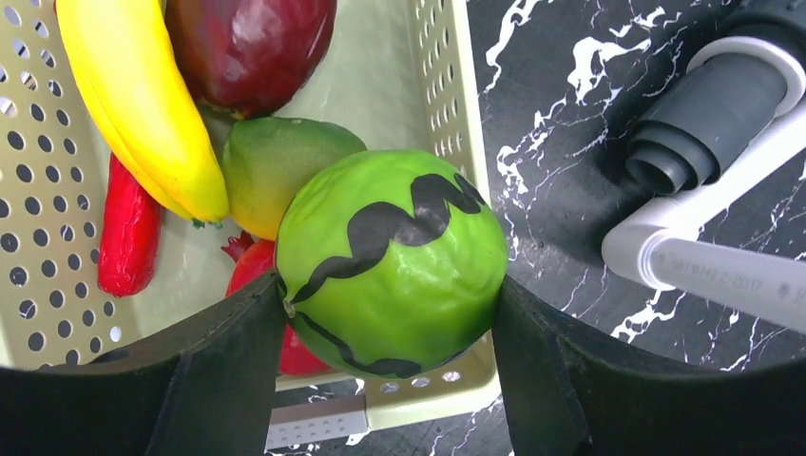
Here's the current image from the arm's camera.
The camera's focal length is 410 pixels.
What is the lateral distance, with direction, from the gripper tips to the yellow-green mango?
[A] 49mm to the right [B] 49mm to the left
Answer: [B]
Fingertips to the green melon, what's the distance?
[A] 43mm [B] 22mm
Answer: [A]
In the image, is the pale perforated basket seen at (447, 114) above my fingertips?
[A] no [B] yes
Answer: [B]
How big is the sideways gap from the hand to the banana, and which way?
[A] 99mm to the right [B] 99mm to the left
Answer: [B]
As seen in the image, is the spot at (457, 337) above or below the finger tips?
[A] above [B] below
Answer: [B]
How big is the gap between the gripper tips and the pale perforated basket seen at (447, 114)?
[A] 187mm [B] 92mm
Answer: [B]
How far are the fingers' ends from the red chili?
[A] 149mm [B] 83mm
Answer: [A]
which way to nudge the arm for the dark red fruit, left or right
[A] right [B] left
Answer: [B]
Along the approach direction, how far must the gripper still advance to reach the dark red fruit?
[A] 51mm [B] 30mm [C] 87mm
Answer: [C]
